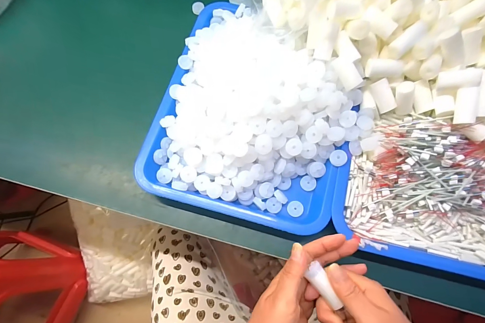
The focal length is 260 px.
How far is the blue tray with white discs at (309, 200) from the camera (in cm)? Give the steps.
Edges: (237, 5), (154, 195)
Actual span: about 28.1 cm
Span in the image = sqrt((237 - 154)^2 + (195 - 5)^2) = 207 px
Depth = focal length * actual span / span in the image = 260 * 28.1 / 207 = 35.3 cm
